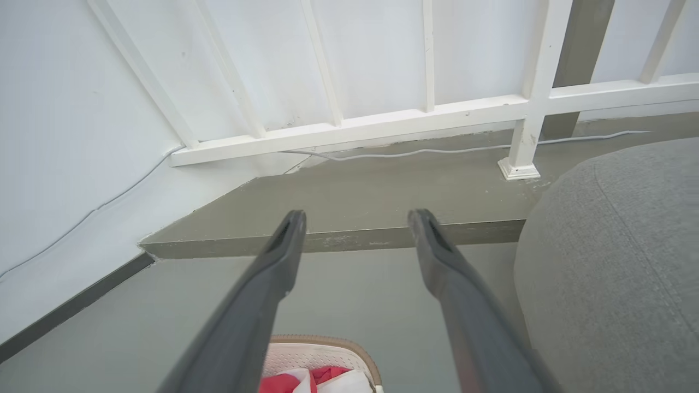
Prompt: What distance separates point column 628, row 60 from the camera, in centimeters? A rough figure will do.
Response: 59 cm.

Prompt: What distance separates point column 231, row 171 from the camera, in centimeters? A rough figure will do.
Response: 82 cm.

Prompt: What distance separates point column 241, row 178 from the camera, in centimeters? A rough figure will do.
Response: 85 cm.

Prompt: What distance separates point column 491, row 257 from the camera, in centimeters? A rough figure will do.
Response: 56 cm.

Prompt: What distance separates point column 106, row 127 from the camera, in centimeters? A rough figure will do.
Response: 59 cm.

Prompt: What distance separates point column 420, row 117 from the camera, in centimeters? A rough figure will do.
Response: 55 cm.

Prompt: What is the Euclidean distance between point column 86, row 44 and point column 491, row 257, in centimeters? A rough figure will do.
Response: 94 cm.

